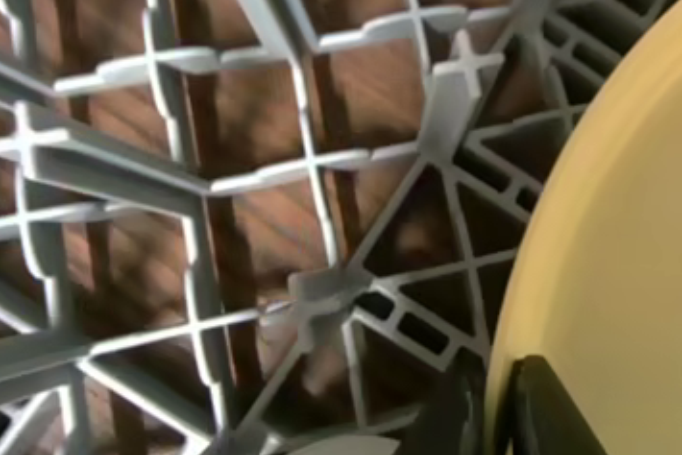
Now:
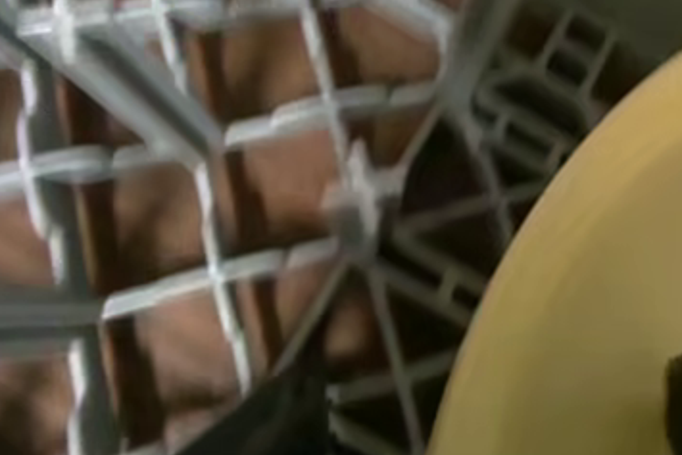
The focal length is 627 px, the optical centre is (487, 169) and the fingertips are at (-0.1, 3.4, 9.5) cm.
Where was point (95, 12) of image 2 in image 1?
out of view
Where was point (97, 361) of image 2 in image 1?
[203, 236]
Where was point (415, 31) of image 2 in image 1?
out of view
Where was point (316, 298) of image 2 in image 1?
[393, 195]
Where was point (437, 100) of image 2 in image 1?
[511, 22]
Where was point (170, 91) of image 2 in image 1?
out of view
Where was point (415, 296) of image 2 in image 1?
[485, 194]
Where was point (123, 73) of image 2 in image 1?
out of view
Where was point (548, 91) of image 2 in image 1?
[616, 16]
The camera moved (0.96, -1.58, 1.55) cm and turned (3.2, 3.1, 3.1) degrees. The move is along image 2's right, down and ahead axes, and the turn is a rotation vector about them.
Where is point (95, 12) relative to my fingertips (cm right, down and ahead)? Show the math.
Match in image 1: out of view, so can't triangulate
Estimated depth ≈ 9.7 cm
Right of the camera = (x - centre x) · depth / focal length = (95 - 487) · 9.7 / 627 = -6.1 cm
Down from the camera = (y - centre y) · depth / focal length = (12 - 169) · 9.7 / 627 = -2.4 cm
Offset = (right, down, depth) - fingertips = (-6.1, -2.4, 9.7) - (-0.1, 3.4, 9.5) = (-6.0, -5.8, 0.2) cm
Is that point where the fingertips would close? no
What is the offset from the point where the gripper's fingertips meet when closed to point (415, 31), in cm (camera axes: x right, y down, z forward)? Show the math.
Match in image 1: out of view, so can't triangulate
Estimated depth ≈ 20.1 cm
Right of the camera = (x - centre x) · depth / focal length = (415 - 487) · 20.1 / 627 = -2.3 cm
Down from the camera = (y - centre y) · depth / focal length = (31 - 169) · 20.1 / 627 = -4.4 cm
Offset = (right, down, depth) - fingertips = (-2.3, -4.4, 20.1) - (-0.1, 3.4, 9.5) = (-2.2, -7.8, 10.6) cm
Is that point where the fingertips would close? no
